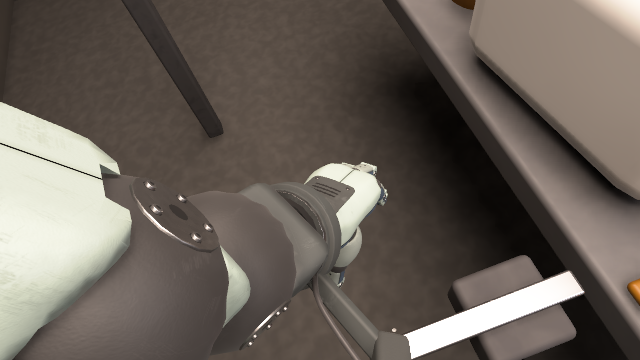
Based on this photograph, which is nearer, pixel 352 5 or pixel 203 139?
pixel 203 139

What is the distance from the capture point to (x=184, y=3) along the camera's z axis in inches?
79.50

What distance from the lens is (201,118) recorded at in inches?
57.56

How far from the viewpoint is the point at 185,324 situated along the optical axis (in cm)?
9.6

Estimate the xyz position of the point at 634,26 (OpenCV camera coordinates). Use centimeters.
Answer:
(28.3, -13.8, 36.8)

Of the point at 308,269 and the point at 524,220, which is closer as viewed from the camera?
the point at 308,269

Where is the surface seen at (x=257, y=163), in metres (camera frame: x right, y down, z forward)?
(-0.226, -0.060, 1.480)

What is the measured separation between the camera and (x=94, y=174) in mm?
97

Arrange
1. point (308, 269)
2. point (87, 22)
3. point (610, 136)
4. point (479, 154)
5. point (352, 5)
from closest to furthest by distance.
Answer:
1. point (308, 269)
2. point (610, 136)
3. point (479, 154)
4. point (352, 5)
5. point (87, 22)

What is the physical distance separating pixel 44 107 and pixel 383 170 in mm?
1504

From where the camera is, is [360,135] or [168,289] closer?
[168,289]

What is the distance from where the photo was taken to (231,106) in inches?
64.41

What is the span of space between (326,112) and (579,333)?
104.5 cm

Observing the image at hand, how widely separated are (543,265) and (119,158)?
1.511m

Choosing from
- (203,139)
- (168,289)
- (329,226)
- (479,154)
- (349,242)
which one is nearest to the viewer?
(168,289)

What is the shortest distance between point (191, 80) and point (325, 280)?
1219 millimetres

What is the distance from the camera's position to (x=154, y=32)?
3.739 ft

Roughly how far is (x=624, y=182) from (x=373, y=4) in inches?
61.89

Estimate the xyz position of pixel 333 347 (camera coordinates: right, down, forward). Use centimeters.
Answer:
(3.8, 46.5, 113.6)

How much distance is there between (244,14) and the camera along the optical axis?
1.911 m

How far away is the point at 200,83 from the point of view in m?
1.726

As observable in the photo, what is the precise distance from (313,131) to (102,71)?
106.6 centimetres

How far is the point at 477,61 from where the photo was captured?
63.6 centimetres
